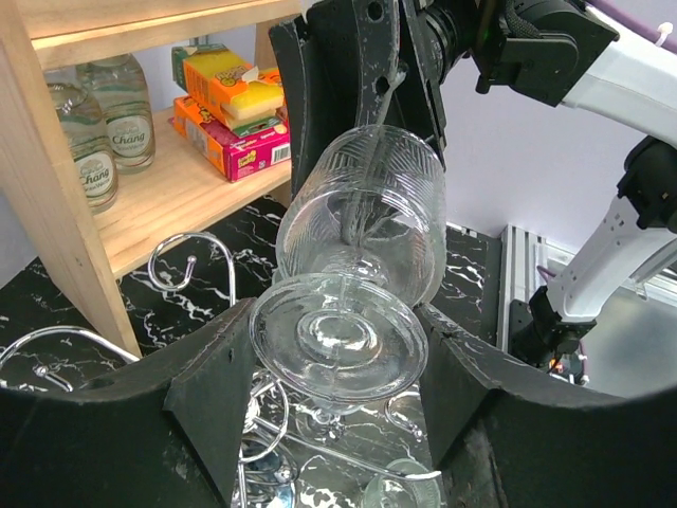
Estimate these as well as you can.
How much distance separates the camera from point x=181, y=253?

691 millimeters

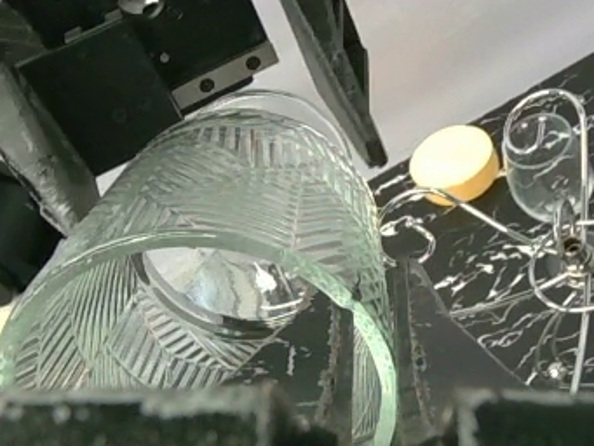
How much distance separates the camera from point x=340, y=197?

135 millimeters

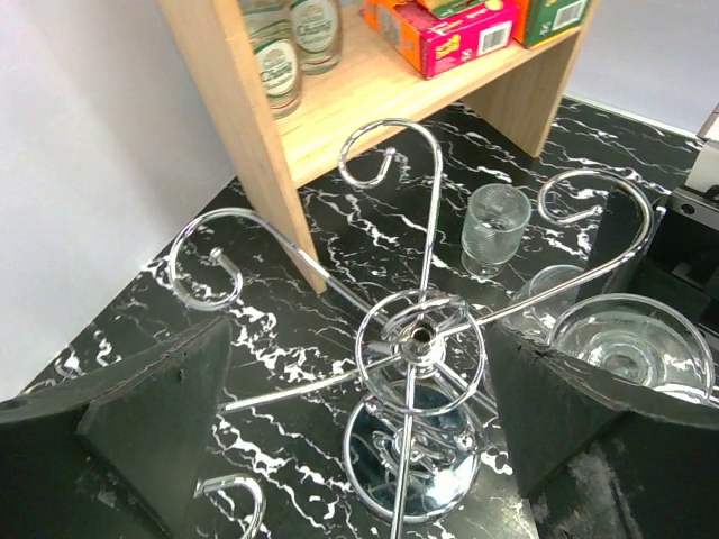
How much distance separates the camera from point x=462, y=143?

689 millimeters

